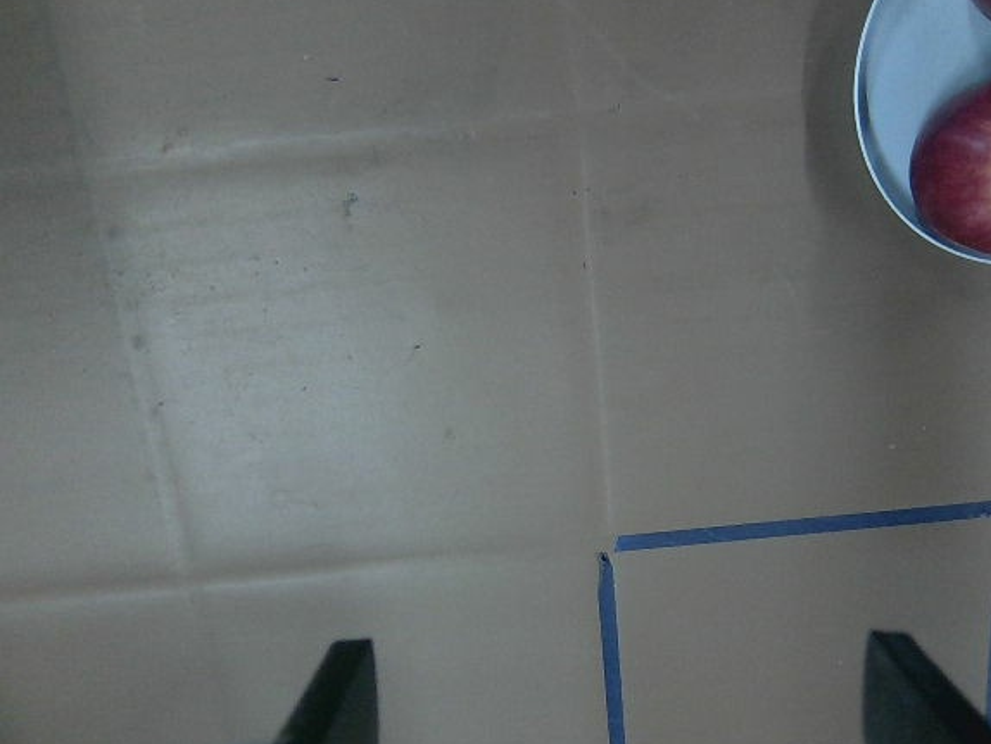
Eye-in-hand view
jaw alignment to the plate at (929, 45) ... right by 17.1 cm, up by 19.4 cm
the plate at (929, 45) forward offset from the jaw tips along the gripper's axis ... 25.0 cm
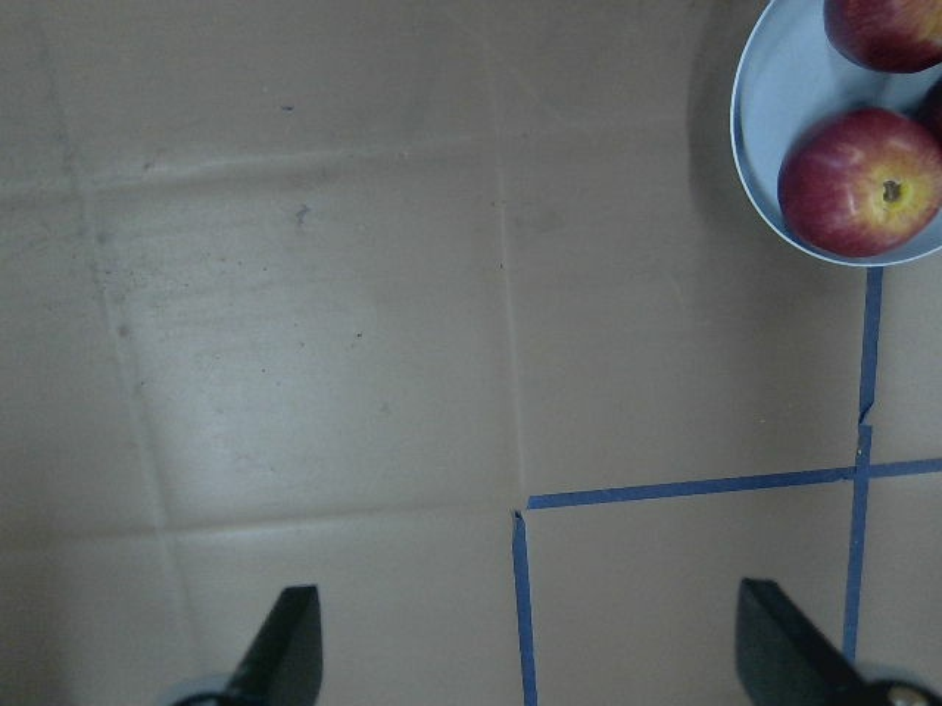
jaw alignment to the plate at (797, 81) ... right by 17.5 cm, up by 19.4 cm
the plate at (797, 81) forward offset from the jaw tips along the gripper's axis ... 25.2 cm
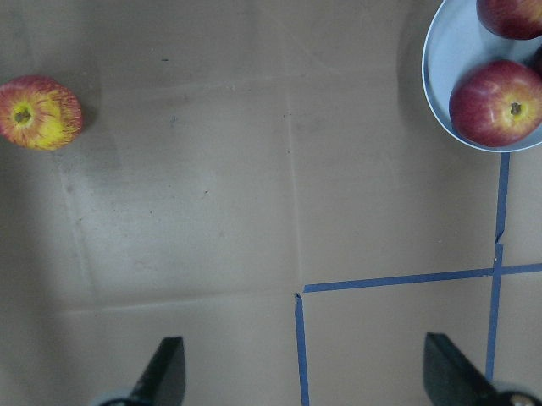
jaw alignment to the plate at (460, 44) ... right by 17.4 cm, up by 19.5 cm
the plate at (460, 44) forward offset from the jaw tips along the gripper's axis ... 24.8 cm
